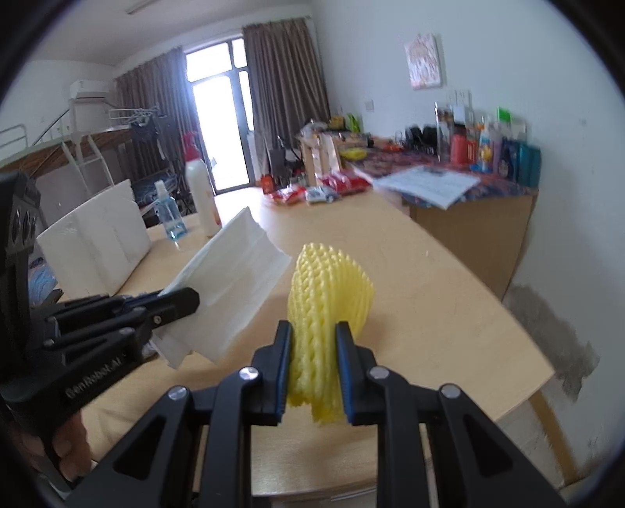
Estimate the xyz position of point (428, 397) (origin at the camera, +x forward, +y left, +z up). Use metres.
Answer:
(0.066, -0.039, -0.045)

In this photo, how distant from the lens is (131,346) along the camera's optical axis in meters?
0.084

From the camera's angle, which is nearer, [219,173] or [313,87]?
[313,87]

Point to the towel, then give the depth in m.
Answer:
(231, 289), 0.171 m

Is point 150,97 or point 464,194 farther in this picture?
point 150,97

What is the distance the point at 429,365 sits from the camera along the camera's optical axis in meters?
0.164

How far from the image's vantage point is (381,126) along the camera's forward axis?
1590mm

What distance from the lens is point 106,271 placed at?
0.923 ft

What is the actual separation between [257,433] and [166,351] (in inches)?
3.35

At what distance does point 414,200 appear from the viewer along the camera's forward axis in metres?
0.456

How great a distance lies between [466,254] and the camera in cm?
58.9

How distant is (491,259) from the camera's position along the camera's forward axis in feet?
2.072

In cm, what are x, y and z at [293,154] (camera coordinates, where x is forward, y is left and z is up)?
(277.2, 24.7, 140.9)

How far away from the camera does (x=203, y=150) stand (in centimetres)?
312.6

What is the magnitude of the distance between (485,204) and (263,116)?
334.8 cm

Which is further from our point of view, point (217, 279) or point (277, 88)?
point (277, 88)

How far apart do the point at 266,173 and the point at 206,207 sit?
3.301 m

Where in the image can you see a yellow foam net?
(328, 297)

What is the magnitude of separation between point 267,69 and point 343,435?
3.865 m
